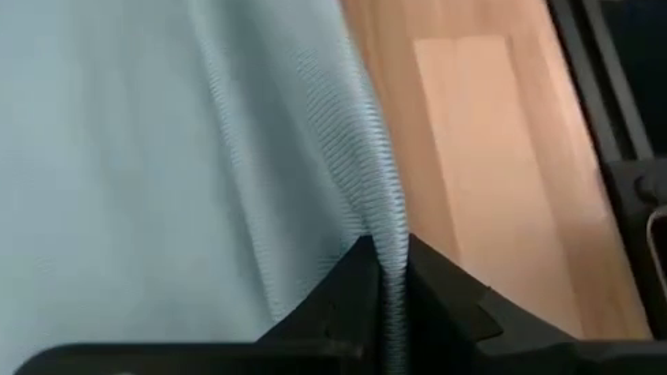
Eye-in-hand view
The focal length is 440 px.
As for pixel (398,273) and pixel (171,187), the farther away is pixel (171,187).
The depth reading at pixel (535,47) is 15 cm.
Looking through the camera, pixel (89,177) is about 12 cm away.
